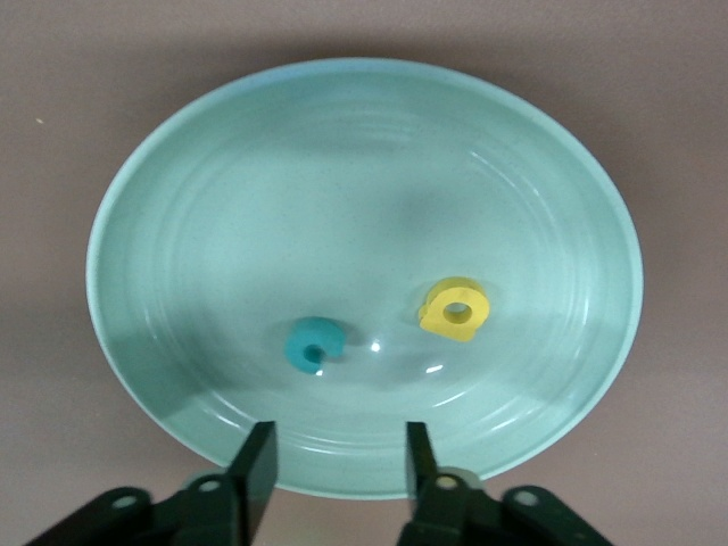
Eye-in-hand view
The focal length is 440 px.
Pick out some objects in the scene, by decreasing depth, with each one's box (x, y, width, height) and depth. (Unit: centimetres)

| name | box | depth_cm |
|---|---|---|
| teal curved plastic piece | [286, 317, 60, 57] | 18.5 |
| teal curved plastic piece | [86, 59, 557, 440] | 16.9 |

